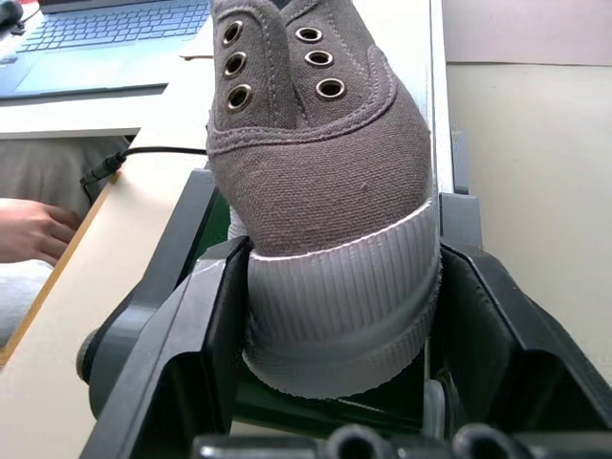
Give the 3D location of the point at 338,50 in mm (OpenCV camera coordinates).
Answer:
(9, -49, 101)

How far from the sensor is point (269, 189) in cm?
8.0

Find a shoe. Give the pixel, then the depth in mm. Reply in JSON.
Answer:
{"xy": [325, 191], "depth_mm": 77}

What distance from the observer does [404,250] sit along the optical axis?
7.4 cm

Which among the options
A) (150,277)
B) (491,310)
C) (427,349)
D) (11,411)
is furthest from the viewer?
(11,411)

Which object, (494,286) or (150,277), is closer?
(494,286)

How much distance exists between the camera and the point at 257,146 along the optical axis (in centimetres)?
8.4

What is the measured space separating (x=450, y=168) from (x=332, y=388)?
0.287 feet

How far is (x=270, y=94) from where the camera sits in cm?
8.9

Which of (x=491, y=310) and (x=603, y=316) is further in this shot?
(x=603, y=316)

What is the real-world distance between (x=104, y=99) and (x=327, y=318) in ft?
1.427

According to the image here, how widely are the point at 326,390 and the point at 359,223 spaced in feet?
0.135

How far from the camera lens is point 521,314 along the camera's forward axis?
0.065 m

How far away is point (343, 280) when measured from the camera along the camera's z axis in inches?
2.84

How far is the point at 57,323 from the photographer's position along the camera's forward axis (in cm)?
18.2

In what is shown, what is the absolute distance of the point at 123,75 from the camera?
423mm

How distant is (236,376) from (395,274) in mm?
39

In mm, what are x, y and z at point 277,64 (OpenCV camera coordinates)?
(-7, -41, 92)
